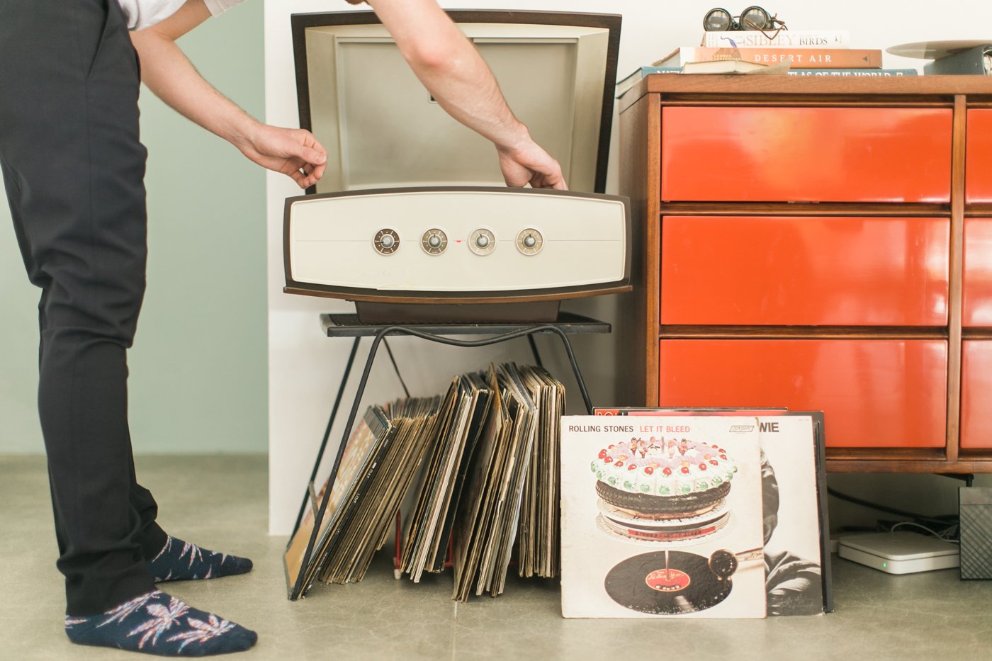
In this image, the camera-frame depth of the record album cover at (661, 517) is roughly 2.01 m.
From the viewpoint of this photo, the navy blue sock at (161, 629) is 1.84 m away.
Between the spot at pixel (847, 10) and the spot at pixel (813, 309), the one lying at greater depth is the spot at pixel (847, 10).
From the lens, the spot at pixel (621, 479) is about 2.02 m away.
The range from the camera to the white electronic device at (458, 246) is 2.07 m.
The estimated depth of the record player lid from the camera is 2.36 m.
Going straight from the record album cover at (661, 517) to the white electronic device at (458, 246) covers 0.53 m.
